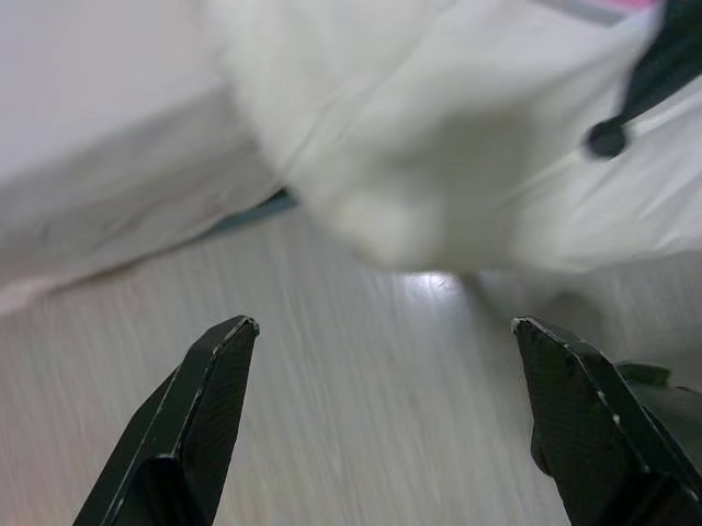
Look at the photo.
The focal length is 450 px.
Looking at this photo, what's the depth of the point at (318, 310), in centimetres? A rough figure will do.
64
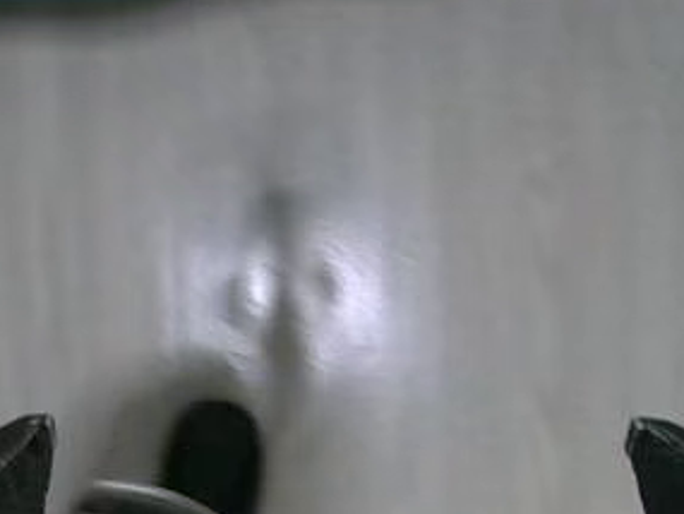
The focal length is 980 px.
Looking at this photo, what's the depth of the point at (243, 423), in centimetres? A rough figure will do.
61
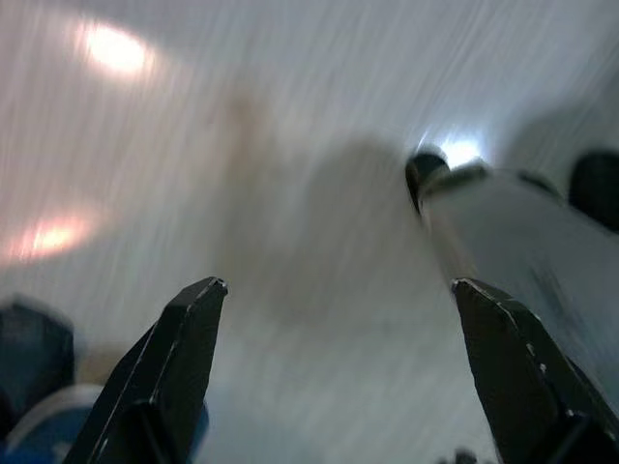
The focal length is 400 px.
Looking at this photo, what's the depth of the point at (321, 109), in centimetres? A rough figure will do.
55
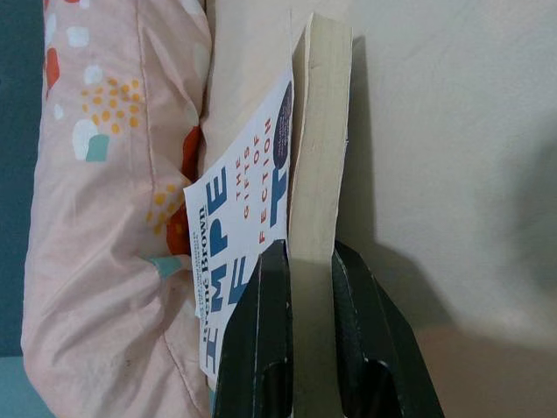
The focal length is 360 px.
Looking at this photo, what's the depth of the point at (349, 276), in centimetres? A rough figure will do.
8
